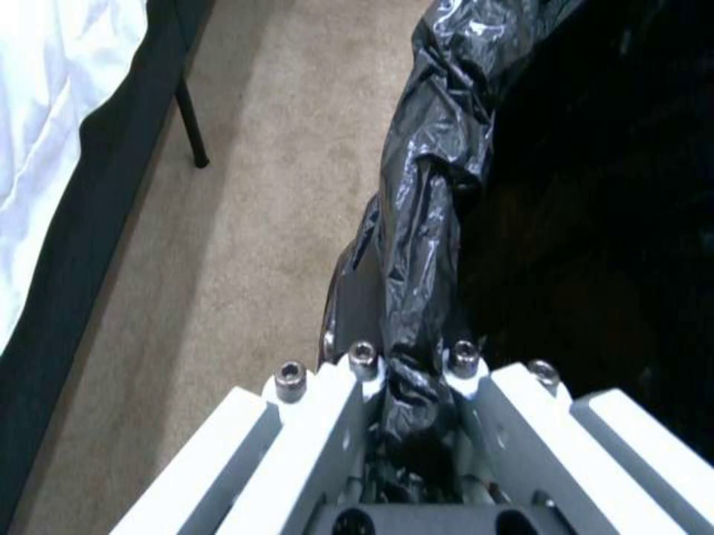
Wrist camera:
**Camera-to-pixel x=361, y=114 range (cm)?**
83.1 cm.

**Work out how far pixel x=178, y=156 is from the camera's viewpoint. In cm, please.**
73.3 cm.

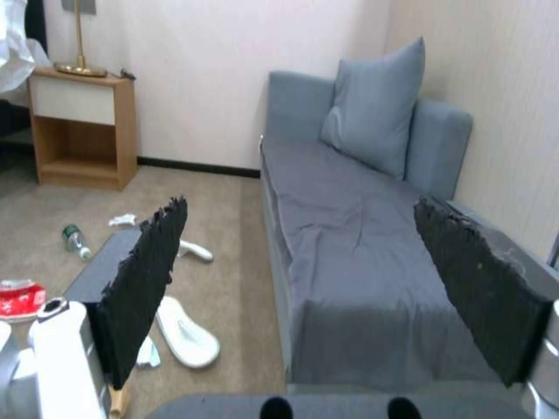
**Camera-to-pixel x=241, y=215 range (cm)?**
152.8 cm.

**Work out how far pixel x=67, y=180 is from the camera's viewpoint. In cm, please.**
144.1 cm.

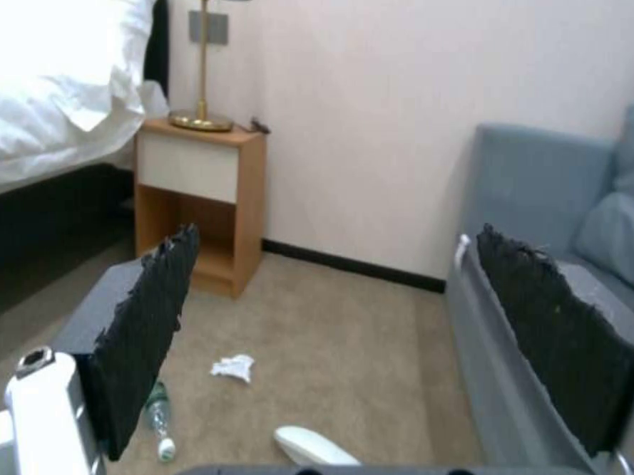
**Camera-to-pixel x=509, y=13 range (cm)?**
122.1 cm.

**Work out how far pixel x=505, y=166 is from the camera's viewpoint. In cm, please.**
120.0 cm.

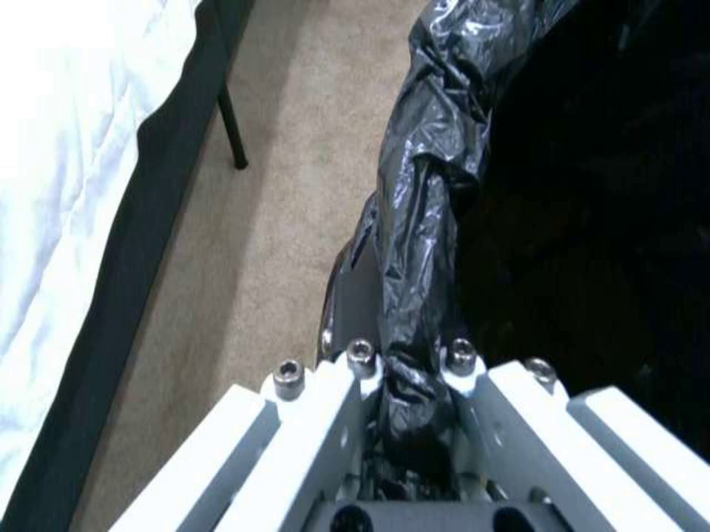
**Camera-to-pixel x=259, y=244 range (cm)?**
66.0 cm.

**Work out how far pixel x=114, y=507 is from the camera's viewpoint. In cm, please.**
47.3 cm.

